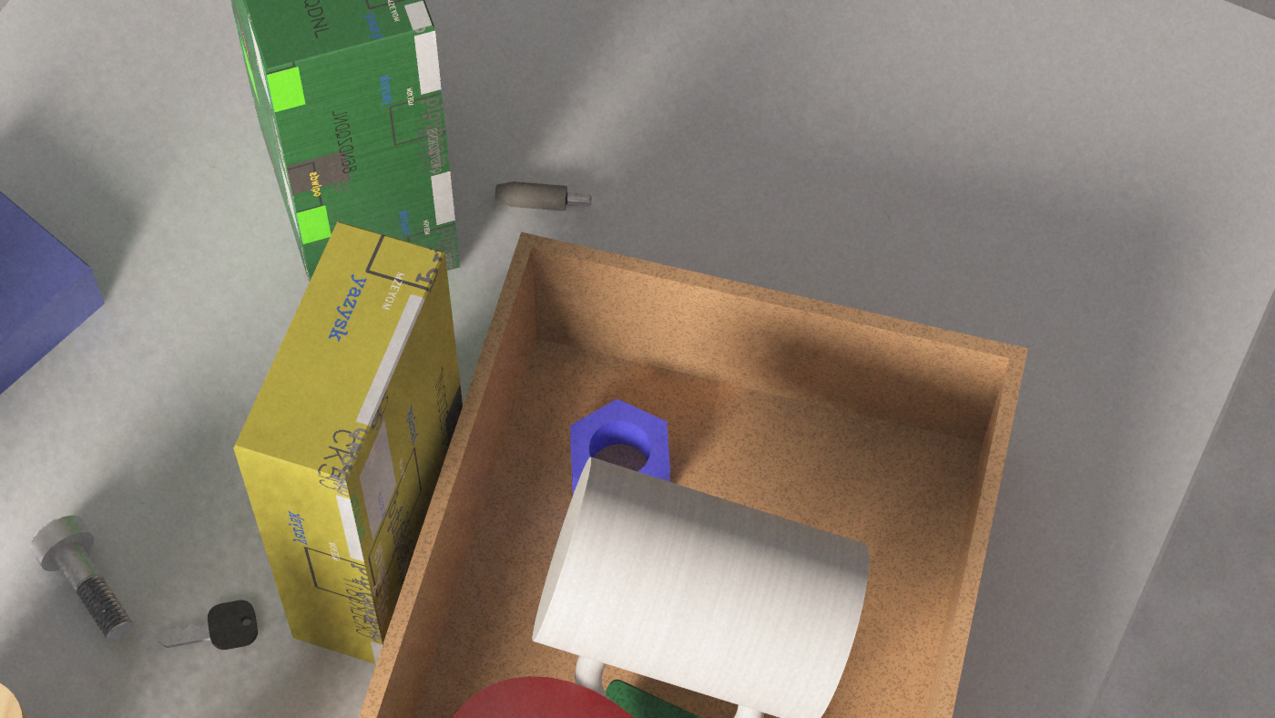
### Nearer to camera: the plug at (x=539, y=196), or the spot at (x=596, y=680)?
the spot at (x=596, y=680)

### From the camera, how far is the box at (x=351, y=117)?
87.1 cm

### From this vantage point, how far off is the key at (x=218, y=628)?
90.6 cm

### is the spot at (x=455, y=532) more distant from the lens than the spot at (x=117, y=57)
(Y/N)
N

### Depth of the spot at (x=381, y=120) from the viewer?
87.9 cm

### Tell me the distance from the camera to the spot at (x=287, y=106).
85.2 cm

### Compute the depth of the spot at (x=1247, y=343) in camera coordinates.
97.6 cm

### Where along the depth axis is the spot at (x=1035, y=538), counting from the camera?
93.2 cm

